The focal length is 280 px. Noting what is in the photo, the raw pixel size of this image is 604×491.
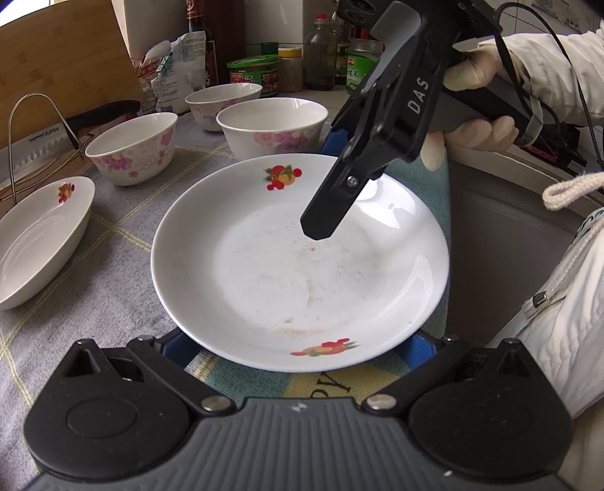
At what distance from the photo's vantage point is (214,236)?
7.53 inches

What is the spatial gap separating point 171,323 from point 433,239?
6.59 inches

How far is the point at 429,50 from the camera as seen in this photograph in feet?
0.320

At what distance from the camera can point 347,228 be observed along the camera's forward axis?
202mm

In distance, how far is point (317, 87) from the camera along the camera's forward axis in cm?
51.7

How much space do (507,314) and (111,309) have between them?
2.778 ft

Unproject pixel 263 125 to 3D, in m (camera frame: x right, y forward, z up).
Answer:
(-0.041, 0.294, 0.145)

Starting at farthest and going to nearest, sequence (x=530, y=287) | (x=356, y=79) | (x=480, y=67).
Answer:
(x=530, y=287) → (x=356, y=79) → (x=480, y=67)

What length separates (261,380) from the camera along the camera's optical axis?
0.430 ft

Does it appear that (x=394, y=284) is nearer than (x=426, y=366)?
No

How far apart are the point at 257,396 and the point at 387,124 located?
13.2 centimetres

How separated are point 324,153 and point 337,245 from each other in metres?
0.089

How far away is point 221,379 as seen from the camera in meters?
0.129

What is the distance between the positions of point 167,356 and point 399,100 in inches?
5.28

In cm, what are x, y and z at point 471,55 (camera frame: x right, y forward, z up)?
(11.7, 12.8, 13.5)

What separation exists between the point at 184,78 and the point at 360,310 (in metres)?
0.481

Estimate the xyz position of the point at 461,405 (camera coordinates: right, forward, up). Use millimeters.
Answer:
(38, 51, -36)

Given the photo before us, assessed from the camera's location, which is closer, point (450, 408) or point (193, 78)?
point (450, 408)

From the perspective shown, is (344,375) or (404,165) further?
(404,165)

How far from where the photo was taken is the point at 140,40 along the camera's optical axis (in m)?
0.361

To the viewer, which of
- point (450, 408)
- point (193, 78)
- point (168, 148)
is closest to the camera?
point (450, 408)

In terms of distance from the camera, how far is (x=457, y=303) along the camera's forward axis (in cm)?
66.1

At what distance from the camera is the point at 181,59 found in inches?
14.90
